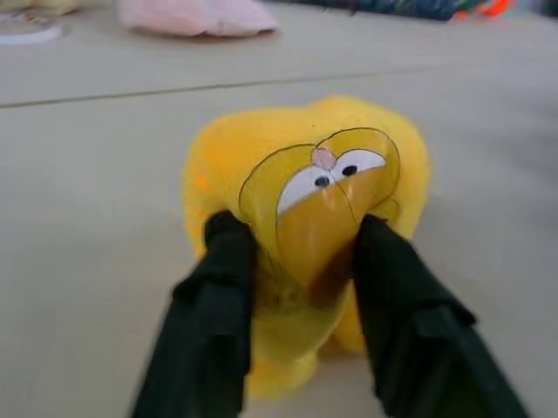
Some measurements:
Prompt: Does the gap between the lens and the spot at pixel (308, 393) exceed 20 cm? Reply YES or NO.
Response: NO.

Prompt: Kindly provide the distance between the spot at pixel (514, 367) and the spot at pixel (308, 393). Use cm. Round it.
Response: Around 8 cm.

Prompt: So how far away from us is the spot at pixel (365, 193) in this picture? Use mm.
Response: Estimated at 93 mm.

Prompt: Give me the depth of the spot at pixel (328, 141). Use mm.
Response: I'd say 94 mm.

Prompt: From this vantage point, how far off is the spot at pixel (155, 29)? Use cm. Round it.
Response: Roughly 40 cm.

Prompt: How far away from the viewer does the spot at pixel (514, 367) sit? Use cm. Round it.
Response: Around 13 cm.

